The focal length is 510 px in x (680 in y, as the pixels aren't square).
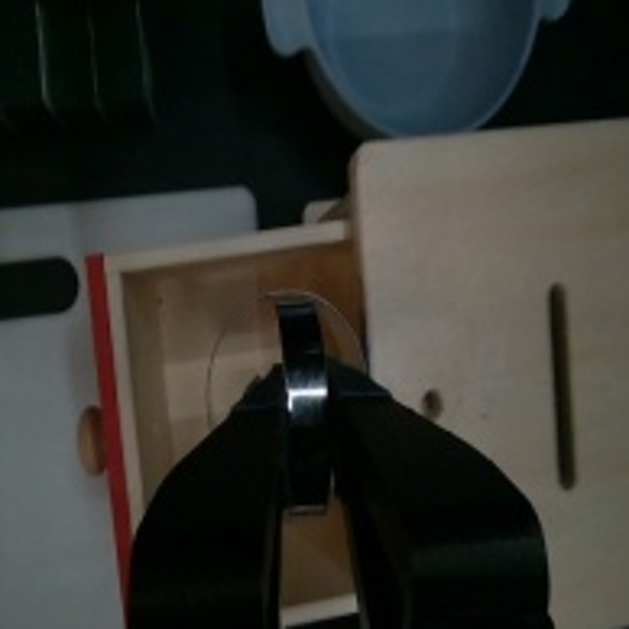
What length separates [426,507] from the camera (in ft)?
0.251

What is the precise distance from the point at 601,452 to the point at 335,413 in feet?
0.529

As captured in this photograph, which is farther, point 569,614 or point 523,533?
point 569,614

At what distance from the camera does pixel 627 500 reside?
22.8 cm

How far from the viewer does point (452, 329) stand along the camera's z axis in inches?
8.22

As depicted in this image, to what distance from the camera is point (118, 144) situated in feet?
1.004

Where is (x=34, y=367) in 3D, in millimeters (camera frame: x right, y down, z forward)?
(-168, 24, 290)

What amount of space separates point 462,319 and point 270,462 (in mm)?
139

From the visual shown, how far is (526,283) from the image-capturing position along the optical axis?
218mm

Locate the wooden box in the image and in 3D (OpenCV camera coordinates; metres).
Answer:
(513, 319), at (0.082, 0.002, 0.216)

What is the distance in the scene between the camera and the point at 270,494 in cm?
8.1

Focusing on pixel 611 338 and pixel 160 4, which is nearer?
pixel 611 338

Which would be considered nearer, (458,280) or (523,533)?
(523,533)

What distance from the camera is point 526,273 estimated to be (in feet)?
0.714

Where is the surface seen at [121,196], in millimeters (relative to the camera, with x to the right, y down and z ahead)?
(-119, -55, 305)

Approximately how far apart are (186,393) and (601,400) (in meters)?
0.211

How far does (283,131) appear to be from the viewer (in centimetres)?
32.7

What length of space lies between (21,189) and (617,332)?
321mm
